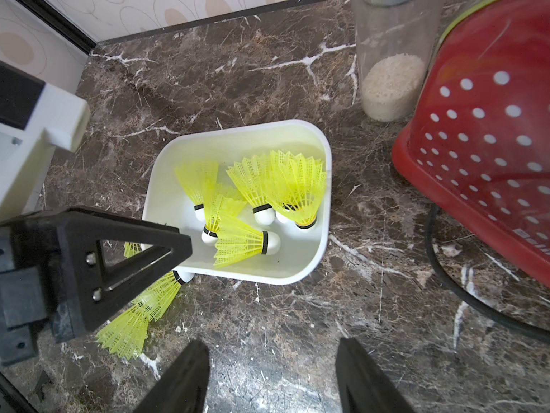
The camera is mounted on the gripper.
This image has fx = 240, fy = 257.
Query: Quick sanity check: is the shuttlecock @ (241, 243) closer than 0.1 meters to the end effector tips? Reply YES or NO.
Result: NO
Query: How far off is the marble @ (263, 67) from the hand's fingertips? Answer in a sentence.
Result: The gap between the jaw tips and the marble @ (263, 67) is about 38.9 centimeters.
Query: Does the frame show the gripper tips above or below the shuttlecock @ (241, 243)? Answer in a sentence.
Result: The gripper tips appear below the shuttlecock @ (241, 243) in the frame.
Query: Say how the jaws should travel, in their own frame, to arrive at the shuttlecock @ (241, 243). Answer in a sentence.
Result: It's 3.9 centimeters to the left, 7.0 centimeters down and 18.1 centimeters forward in the gripper's frame.
